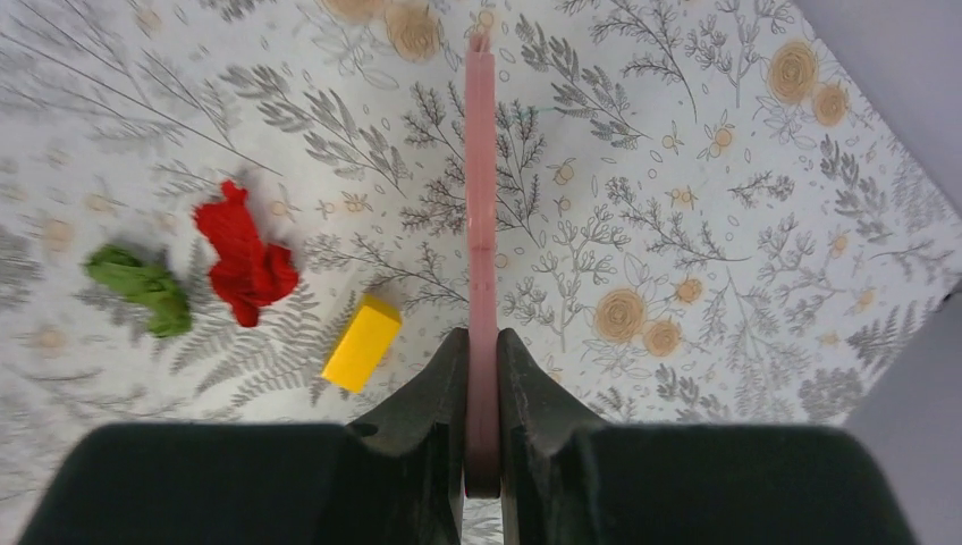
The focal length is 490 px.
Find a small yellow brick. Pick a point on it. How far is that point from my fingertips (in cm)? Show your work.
Where the fingertips would meet: pixel (482, 338), depth ≈ 14.9 cm
Small yellow brick: pixel (372, 329), depth ≈ 27.8 cm
Ahead = object depth - fingertip depth = 27.8 - 14.9 = 12.9 cm
Right of the fingertips ≈ -6.3 cm
Down from the fingertips ≈ 1.1 cm
Total distance = √(ahead² + right² + down²) = √(12.9² + (-6.3)² + 1.1²) = 14.4 cm
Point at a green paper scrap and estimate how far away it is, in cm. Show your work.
Location: (145, 283)
Edges: (101, 248), (189, 329)
Apparent size = √((189 - 101)² + (329 - 248)²) = 120 px
True size ≈ 6.0 cm
Depth = focal length · true size / apparent size = 490 · 6.0 / 120 = 24.5 cm
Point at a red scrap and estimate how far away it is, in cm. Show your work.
Location: (252, 273)
Edges: (204, 204), (274, 301)
Apparent size = √((274 - 204)² + (301 - 204)²) = 120 px
True size ≈ 6.3 cm
Depth = focal length · true size / apparent size = 490 · 6.3 / 120 = 25.7 cm
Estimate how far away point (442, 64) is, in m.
0.278
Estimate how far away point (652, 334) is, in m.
0.353
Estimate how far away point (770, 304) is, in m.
0.372
